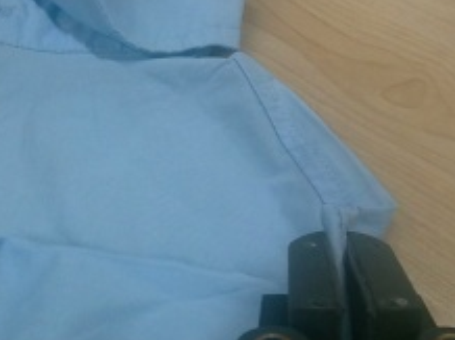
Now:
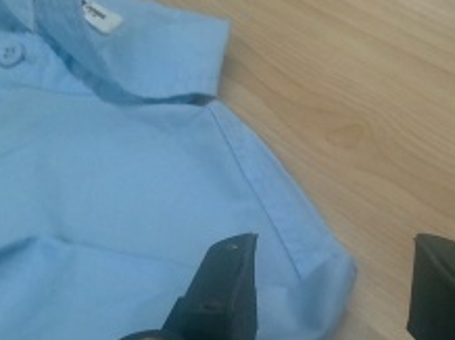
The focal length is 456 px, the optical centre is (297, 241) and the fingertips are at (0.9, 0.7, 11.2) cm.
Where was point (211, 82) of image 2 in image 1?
[233, 31]
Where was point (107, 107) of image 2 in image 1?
[105, 65]
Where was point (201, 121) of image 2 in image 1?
[224, 76]
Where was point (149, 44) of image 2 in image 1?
out of view
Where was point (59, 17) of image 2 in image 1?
out of view
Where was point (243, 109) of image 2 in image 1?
[275, 62]
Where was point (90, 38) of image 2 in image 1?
out of view
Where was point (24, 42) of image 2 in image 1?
out of view
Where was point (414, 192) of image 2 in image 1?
out of view
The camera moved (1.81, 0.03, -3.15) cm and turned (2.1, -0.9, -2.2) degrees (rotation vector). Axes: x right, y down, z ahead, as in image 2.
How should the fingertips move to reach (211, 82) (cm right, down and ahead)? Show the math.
In image 1: (233, 31)
Lens distortion: small
Without the rotation = (233, 31) rotated by (-2.1, 0.9, 2.2) degrees = (249, 49)
Shift in x = 249 - 211 = 38 px
Pixels from centre = 249 - 297 = -48 px
Depth = (focal length × move right - pixels from centre × move ahead) / shift = (456 × 1.81 - (-48) × (-3.15)) / 38 = (825.36 - 151.2) / 38 = 674.16 / 38 = 17.7 cm
Right of the camera = (x - centre x) × depth / focal length = (211 - 297) × 17.7 / 456 = -3.3 cm
Down from the camera = (y - centre y) × depth / focal length = (82 - 241) × 17.7 / 456 = -6.2 cm
Offset = (right, down, depth) - fingertips = (-3.3, -6.2, 17.7) - (0.9, 0.7, 11.2) = (-4.2, -6.9, 6.5) cm
If I closed now, would that point be between the fingertips? no
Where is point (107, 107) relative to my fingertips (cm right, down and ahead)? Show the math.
In image 1: (105, 65)
Lens distortion: small
Without the rotation = (105, 65) rotated by (-2.1, 0.9, 2.2) degrees = (122, 78)
Shift in y = 78 - 107 = -29 px
Pixels from centre = 78 - 241 = -163 px
Depth = (focal length × move down - pixels from centre × move ahead) / shift = (456 × 0.03 - (-163) × (-3.15)) / (-29) = (13.68 - 513.45) / (-29) = -499.77 / (-29) = 17.2 cm
Right of the camera = (x - centre x) × depth / focal length = (107 - 297) × 17.2 / 456 = -7.2 cm
Down from the camera = (y - centre y) × depth / focal length = (107 - 241) × 17.2 / 456 = -5.1 cm
Offset = (right, down, depth) - fingertips = (-7.2, -5.1, 17.2) - (0.9, 0.7, 11.2) = (-8.1, -5.8, 6.0) cm
If I closed now, would that point be between the fingertips? no
